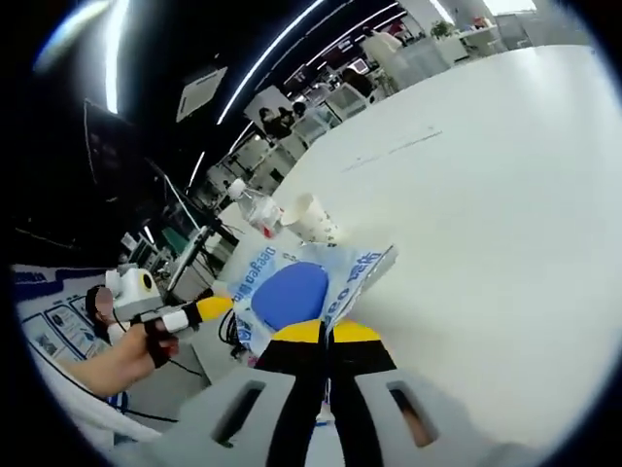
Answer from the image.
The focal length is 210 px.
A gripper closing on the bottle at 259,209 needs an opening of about 5.7 centimetres.
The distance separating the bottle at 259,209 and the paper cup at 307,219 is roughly 9.4 centimetres.
